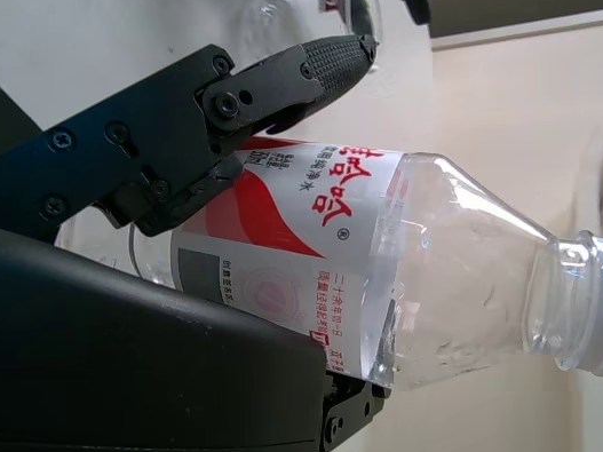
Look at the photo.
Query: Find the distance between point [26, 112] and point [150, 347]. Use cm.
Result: 17.9
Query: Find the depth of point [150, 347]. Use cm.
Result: 6.0
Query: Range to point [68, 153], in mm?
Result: 73
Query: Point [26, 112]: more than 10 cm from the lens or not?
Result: Yep
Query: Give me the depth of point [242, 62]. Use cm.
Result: 33.3
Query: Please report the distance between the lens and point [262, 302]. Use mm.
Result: 100
